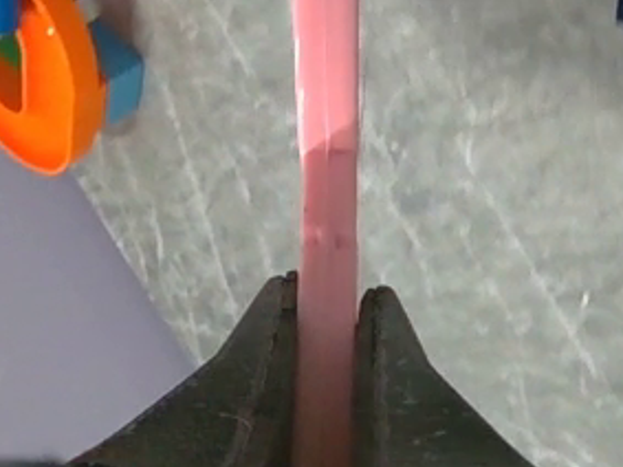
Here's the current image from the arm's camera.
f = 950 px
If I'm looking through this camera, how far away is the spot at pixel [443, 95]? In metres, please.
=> About 0.305 metres.
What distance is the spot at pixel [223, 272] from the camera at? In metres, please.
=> About 0.477 metres.
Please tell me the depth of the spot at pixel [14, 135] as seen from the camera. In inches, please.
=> About 17.8 inches.
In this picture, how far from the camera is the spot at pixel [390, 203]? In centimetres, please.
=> About 35.5 centimetres.
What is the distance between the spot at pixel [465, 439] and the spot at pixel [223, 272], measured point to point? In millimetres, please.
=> About 395 millimetres.
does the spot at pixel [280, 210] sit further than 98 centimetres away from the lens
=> No.
